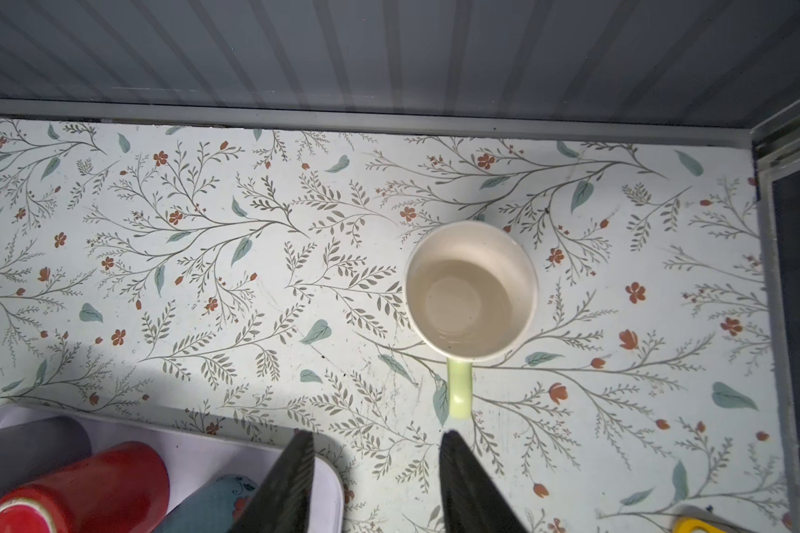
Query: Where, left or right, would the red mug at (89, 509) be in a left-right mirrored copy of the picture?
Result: right
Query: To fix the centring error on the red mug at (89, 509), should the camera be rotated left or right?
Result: left
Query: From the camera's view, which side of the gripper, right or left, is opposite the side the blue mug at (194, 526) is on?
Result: right
